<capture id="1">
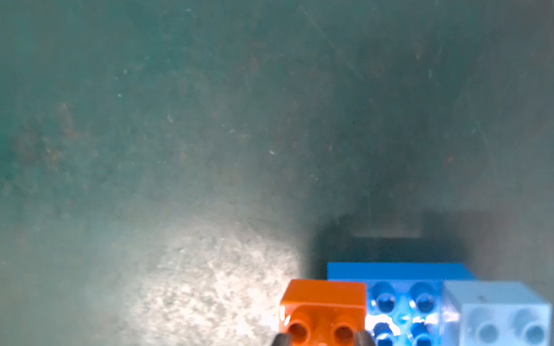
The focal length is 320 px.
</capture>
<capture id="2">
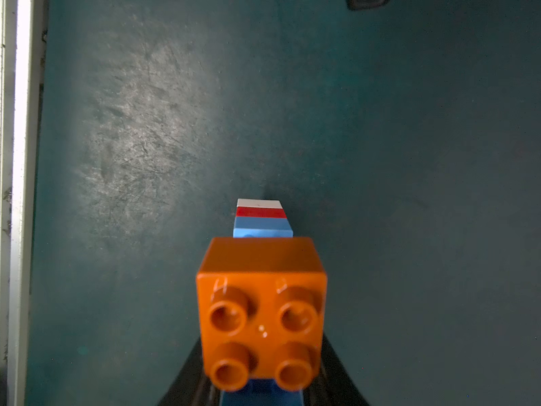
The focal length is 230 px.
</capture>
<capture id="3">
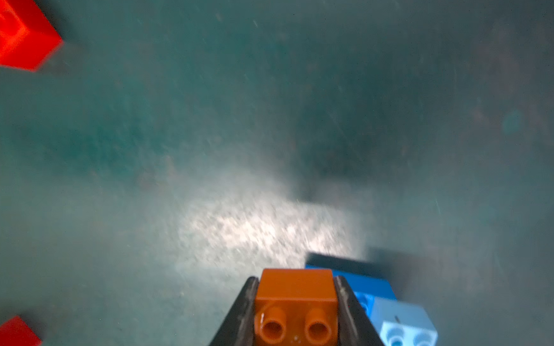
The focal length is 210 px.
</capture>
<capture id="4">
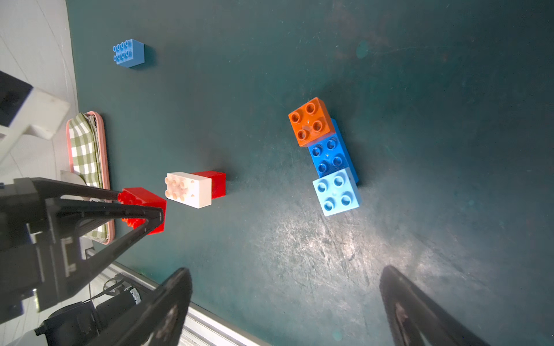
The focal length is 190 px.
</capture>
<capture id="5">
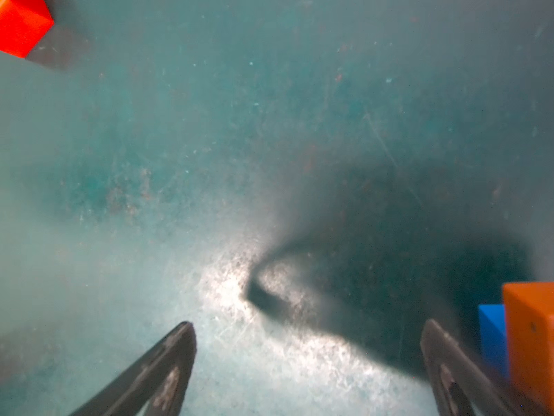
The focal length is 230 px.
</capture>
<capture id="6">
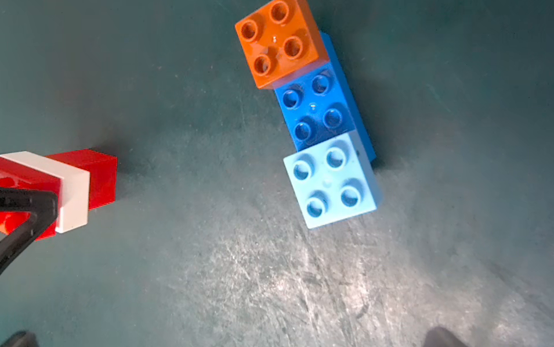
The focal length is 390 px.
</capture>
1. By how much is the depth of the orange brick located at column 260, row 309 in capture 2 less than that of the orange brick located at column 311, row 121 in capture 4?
12 centimeters
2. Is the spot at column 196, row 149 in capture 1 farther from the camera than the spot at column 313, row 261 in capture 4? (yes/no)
No
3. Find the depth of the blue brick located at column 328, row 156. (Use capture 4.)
19 centimeters
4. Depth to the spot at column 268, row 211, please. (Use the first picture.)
15 centimeters
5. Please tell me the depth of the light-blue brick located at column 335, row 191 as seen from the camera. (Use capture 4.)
17 centimeters
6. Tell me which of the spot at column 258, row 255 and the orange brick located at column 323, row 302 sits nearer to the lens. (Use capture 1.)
The orange brick located at column 323, row 302
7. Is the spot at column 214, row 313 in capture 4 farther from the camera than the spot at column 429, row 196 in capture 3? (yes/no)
Yes
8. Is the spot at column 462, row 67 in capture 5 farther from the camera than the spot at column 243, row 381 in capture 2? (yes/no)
Yes
